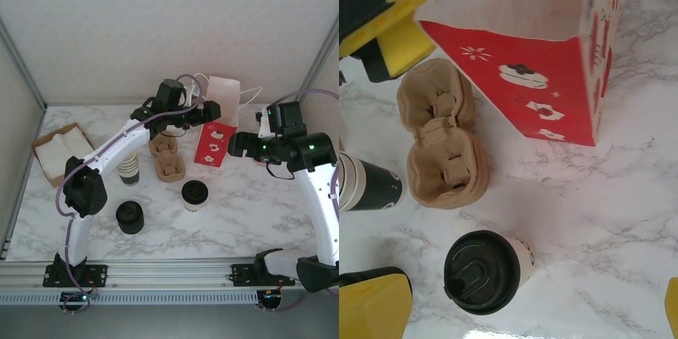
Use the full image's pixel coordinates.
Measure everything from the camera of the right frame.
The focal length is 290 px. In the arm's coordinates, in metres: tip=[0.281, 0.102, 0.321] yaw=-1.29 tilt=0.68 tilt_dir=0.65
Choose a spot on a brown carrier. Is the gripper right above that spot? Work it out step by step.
Brown carrier: pixel (441, 136)
Where the gripper would land: (605, 250)
Offset right in the image ≈ -0.209 m
Offset up in the image ≈ 0.154 m
Image right, in the arm's axes = (cos(yaw), sin(yaw)) = (cos(-1.29), sin(-1.29)) = (0.277, -0.961)
Image up, in the arm's axes = (-sin(yaw), cos(yaw)) = (0.961, 0.277)
Move = offset right × image right + offset up × image up = -0.209 × (0.277, -0.961) + 0.154 × (0.961, 0.277) = (0.090, 0.244) m
New position = tip + move = (0.281, 0.102) + (0.090, 0.244) = (0.371, 0.346) m
Length of the move = √(0.090² + 0.244²) = 0.260 m
Lined up (within 0.02 m)? 0.260 ≥ 0.02, so no
